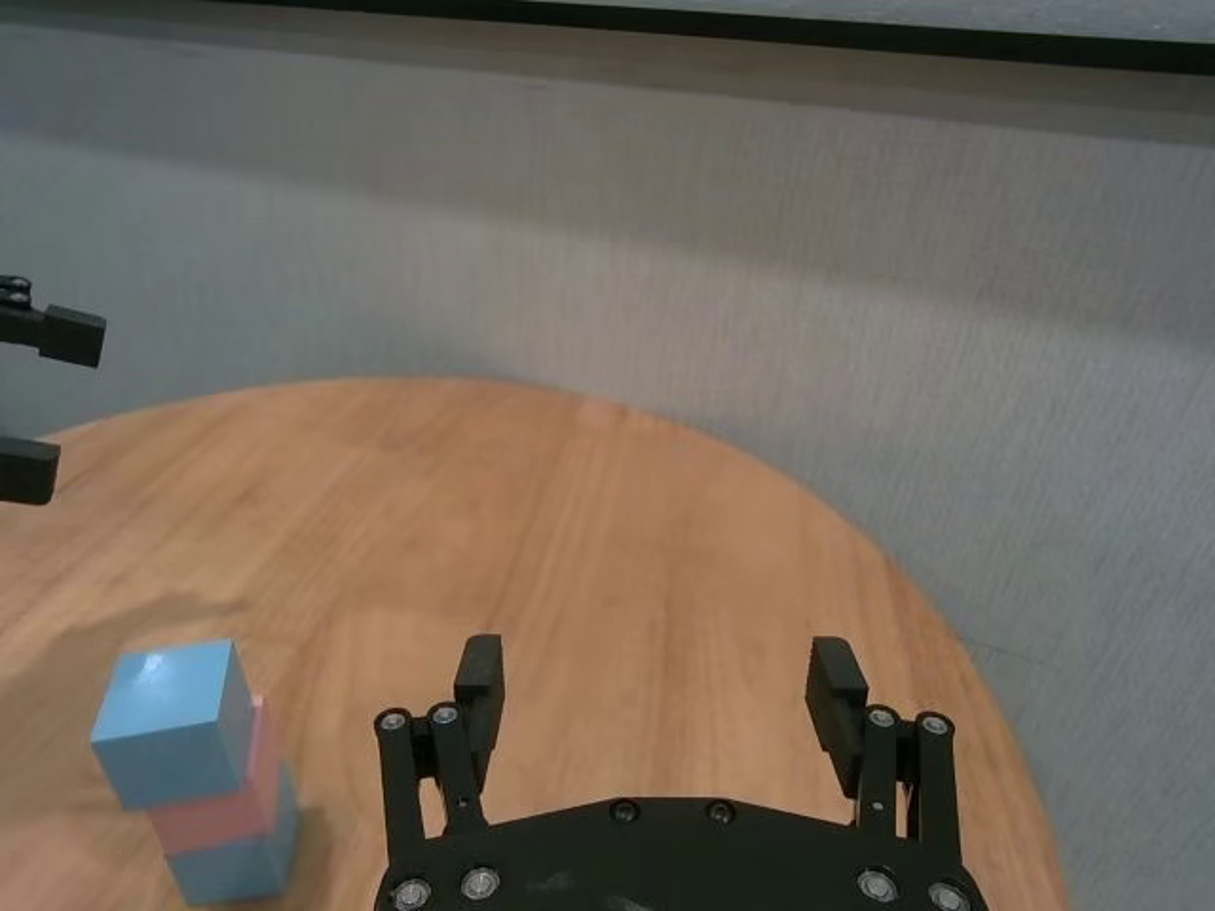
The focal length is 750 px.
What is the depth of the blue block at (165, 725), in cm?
20.0
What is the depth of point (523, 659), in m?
0.334
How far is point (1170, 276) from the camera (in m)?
0.371
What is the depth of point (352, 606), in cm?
35.7
